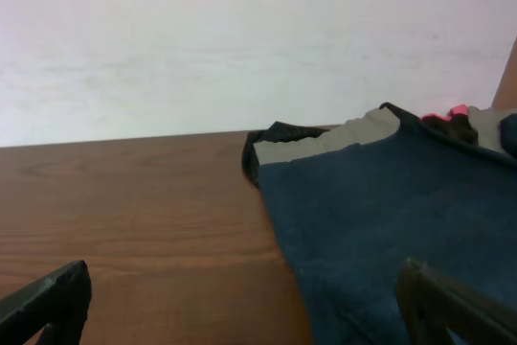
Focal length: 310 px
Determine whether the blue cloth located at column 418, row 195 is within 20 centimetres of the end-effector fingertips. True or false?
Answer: false
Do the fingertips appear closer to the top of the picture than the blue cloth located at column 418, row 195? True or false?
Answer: false
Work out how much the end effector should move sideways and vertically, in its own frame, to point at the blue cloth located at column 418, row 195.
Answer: right 20.9 centimetres; down 10.7 centimetres
